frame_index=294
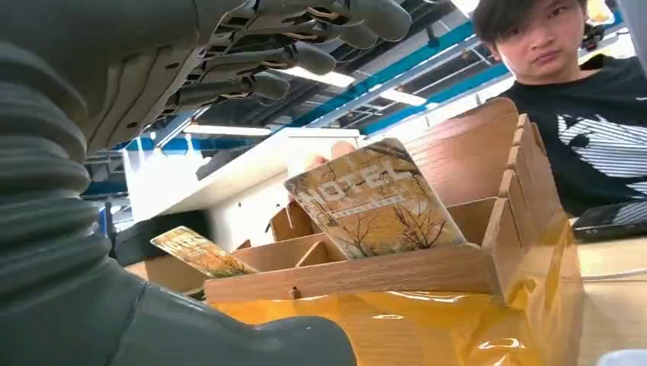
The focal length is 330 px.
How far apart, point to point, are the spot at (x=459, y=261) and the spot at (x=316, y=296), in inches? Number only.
3.3

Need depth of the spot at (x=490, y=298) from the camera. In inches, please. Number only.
4.9

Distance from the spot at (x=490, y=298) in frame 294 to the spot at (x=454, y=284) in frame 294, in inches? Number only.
0.5

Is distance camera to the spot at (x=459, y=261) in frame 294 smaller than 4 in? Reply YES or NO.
NO.

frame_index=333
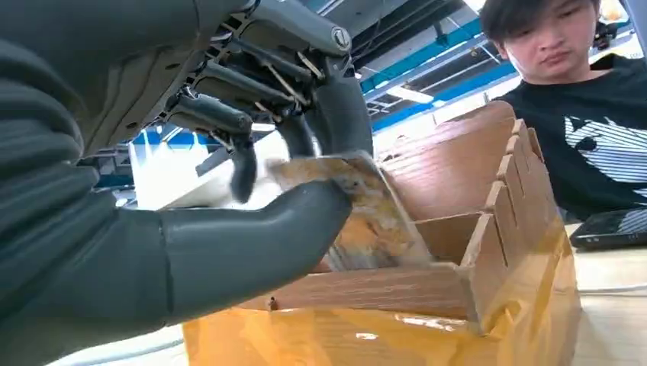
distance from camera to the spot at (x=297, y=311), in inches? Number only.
6.6

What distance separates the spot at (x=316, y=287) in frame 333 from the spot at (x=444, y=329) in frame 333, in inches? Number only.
2.4

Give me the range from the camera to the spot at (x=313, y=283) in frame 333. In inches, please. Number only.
6.2

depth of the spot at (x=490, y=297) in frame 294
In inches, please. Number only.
4.9

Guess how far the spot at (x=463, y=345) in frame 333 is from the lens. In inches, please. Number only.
4.6

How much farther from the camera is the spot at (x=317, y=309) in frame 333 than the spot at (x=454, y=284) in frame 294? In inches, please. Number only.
1.0

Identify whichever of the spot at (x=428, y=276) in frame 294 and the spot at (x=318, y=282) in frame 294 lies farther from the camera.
spot at (x=318, y=282) in frame 294

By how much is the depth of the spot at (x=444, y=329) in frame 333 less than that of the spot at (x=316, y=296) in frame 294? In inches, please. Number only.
2.4

